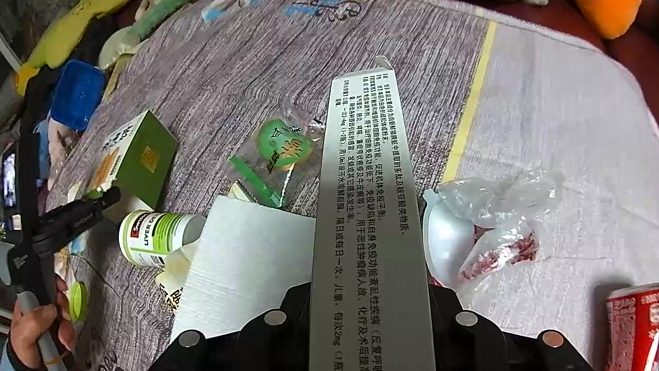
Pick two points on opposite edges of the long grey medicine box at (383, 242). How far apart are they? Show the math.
Physical size ≈ 3.2 cm
Edges: (313, 246), (422, 240)
Size in pixels = √((422 - 313)² + (246 - 240)²) = 109 px
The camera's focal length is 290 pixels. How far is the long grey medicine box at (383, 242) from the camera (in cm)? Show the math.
Distance from the camera = focal length × physical size / size in pixels = 290 × 3.2 / 109 = 8.5 cm
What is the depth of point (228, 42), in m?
0.37
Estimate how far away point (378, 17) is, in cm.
34.0
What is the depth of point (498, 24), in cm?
31.6
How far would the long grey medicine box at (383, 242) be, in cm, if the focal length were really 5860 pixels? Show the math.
Distance from the camera = focal length × physical size / size in pixels = 5860 × 3.2 / 109 = 172.0 cm
